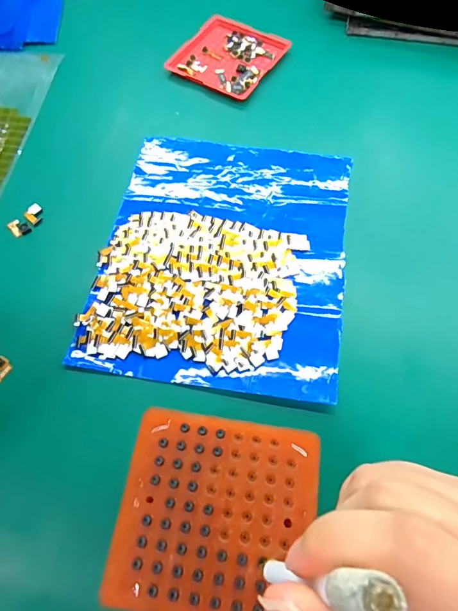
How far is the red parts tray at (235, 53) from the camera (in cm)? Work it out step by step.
Edges: (164, 68), (290, 43)
Physical size ≈ 13.8 cm
Apparent size = sqrt((290 - 164)^2 + (68 - 43)^2) = 128 px
Focal length ≈ 410 px
Depth = focal length * physical size / apparent size = 410 * 13.8 / 128 = 44.2 cm
